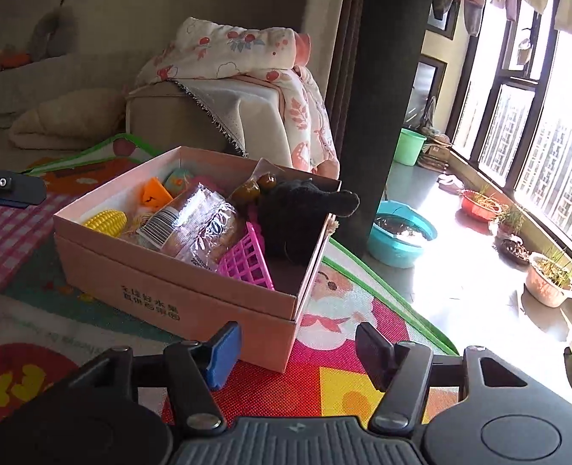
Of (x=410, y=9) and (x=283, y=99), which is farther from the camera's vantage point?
(x=410, y=9)

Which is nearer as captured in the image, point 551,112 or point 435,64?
point 551,112

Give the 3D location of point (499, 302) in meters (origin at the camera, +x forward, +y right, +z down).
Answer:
(1.219, 0.997, 0.314)

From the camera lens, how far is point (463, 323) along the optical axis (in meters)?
1.08

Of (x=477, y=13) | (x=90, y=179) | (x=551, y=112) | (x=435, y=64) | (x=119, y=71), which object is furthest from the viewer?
(x=435, y=64)

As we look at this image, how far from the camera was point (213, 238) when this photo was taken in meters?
0.24

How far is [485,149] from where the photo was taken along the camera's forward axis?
8.632 ft

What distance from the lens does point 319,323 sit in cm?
24.6

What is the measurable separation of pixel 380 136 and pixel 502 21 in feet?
8.95

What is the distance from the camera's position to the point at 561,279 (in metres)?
1.24

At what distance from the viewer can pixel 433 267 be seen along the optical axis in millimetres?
1373

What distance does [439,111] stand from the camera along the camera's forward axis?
322.7cm

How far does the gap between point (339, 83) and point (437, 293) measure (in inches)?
36.38

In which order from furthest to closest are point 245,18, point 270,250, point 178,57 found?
point 245,18, point 178,57, point 270,250

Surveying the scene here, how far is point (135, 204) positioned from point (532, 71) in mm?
2874

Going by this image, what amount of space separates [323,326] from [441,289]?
119.4 cm

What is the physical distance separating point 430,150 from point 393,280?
232.4 cm

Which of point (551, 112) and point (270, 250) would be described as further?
point (551, 112)

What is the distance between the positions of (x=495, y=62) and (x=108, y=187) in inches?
136.14

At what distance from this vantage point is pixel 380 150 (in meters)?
1.01

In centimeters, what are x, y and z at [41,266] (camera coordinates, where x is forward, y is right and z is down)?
(24.1, -23.8, 2.8)

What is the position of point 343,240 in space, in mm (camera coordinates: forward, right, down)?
(1187, 216, 30)

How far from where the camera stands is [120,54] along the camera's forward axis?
937mm
